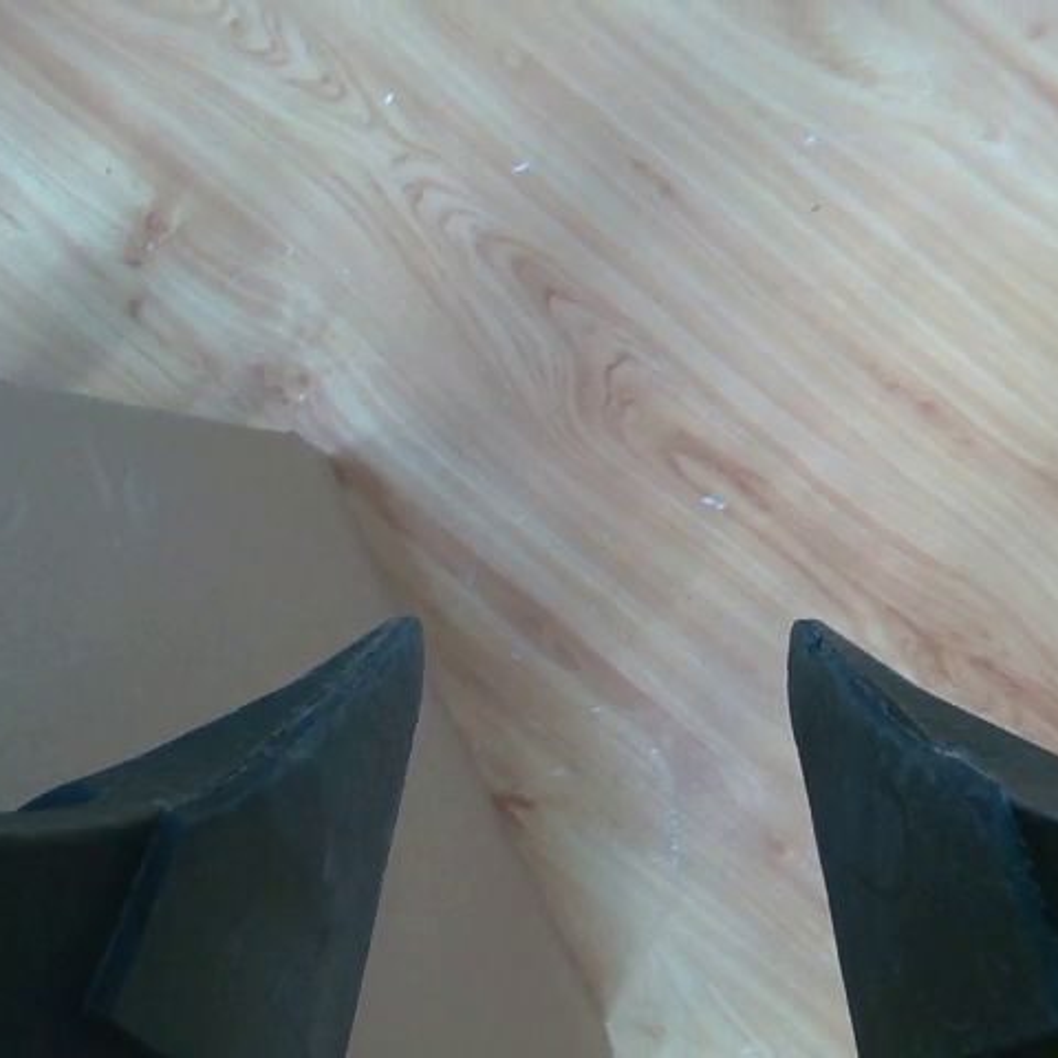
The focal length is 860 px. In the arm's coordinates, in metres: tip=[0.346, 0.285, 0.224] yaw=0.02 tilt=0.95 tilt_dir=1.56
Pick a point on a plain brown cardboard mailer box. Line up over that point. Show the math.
Plain brown cardboard mailer box: pixel (128, 571)
Spot straight below the gripper: (575, 613)
Gap right in the image ~ -0.099 m
Gap up in the image ~ 0.012 m
Image right, in the arm's axes = (cos(yaw), sin(yaw)) = (cos(0.02), sin(0.02)) = (1.000, 0.020)
Image up, in the arm's axes = (-sin(yaw), cos(yaw)) = (-0.020, 1.000)
Move = gap right * image right + gap up * image up = -0.099 * (1.000, 0.020) + 0.012 * (-0.020, 1.000) = (-0.099, 0.010) m
Goal = tip + move = (0.346, 0.285) + (-0.099, 0.010) = (0.247, 0.295) m
Distance to move = sqrt((-0.099)**2 + 0.010**2) = 0.100 m
Lined up to begin with (within 0.02 m)? 0.100 >= 0.02, so no
